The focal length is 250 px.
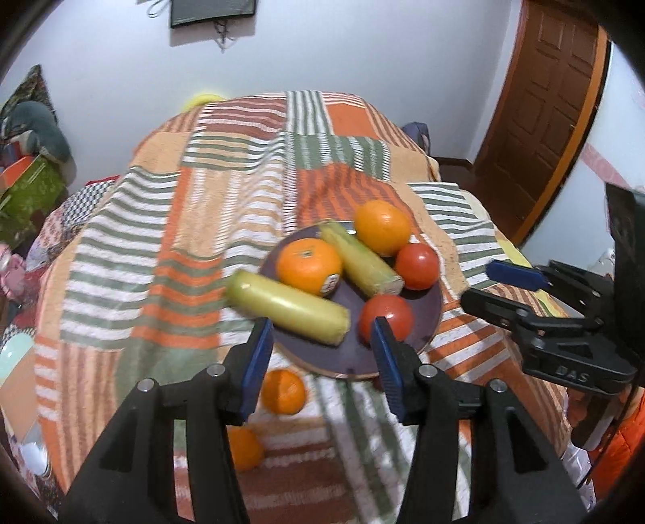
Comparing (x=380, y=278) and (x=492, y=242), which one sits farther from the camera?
(x=492, y=242)

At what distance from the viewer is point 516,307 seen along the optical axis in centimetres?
11.4

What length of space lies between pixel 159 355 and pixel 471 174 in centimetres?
245.0

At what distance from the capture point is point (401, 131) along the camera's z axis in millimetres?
597

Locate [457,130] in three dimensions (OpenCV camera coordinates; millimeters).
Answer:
(1098, -1061, 1614)

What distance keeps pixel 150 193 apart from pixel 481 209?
608 mm

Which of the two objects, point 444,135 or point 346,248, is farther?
point 444,135

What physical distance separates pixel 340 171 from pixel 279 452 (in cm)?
39.2

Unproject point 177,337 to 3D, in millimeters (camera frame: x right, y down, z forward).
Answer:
(-142, 75, 202)

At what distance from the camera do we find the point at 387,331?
101 mm

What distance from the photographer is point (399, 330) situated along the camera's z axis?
19.0 cm

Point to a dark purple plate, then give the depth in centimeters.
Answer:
[347,358], 20.2 centimeters

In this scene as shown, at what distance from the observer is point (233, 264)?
0.828 ft

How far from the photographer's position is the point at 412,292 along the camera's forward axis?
0.834 ft

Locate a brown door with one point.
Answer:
(544, 109)

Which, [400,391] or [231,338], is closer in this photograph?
[400,391]

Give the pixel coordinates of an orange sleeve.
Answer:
[616,451]

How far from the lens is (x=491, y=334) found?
230 millimetres

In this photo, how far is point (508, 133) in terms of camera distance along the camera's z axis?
1.388 m

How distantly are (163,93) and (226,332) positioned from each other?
1.282m
